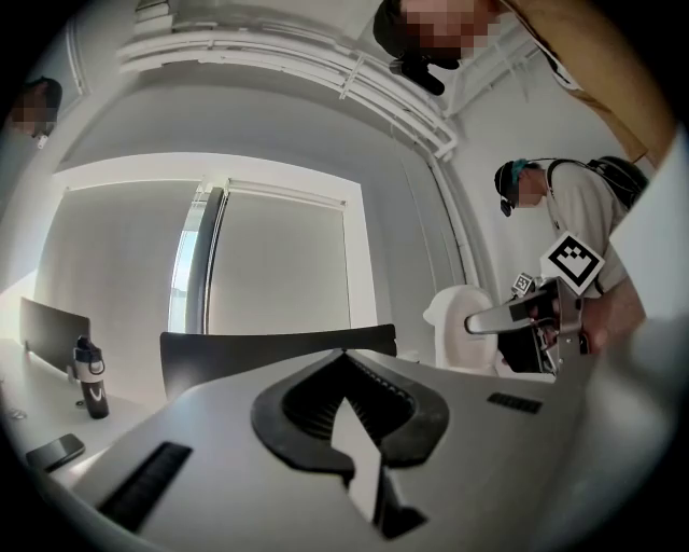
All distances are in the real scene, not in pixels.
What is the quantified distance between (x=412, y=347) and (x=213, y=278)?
1022mm

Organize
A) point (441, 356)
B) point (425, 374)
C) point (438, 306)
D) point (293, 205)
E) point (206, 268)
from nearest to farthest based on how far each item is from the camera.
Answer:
point (425, 374) → point (441, 356) → point (438, 306) → point (206, 268) → point (293, 205)

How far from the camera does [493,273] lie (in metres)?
1.35

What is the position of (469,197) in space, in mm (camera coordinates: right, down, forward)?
(1536, -930, 1572)

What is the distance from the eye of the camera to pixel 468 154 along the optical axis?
4.969ft

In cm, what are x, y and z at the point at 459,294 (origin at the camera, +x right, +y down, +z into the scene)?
(14.9, 2.7, 18.3)

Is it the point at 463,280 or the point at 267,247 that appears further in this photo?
the point at 463,280

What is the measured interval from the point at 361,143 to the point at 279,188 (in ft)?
2.50

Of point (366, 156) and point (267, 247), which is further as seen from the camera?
point (366, 156)

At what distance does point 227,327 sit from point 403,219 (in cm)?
114.4

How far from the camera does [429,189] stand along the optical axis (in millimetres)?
1372

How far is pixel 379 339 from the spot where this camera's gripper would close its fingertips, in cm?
51.9

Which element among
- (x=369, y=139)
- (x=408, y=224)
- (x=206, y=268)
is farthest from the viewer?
(x=369, y=139)

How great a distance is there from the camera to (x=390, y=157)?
47.01 inches

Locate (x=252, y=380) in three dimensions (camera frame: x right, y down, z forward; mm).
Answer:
(-47, 55, 69)

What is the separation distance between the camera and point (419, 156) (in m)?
1.55

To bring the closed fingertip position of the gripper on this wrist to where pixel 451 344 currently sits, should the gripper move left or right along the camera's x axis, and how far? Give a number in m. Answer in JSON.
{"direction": "right", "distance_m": 0.131}

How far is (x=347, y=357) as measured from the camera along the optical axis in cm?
9.9

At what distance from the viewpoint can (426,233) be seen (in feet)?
3.65

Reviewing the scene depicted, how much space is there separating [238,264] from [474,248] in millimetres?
1910

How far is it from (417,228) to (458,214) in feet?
2.35

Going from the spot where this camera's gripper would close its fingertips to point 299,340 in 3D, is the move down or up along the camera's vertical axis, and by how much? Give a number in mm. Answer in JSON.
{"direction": "down", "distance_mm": 145}

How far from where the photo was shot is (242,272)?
0.67 metres

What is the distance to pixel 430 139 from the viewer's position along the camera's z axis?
136.9 cm

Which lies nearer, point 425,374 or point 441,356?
point 425,374

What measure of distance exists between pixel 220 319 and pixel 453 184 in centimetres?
250.3

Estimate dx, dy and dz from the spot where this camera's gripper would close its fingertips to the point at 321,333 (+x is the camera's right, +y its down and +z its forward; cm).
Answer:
(-7.7, 13.3, 38.1)
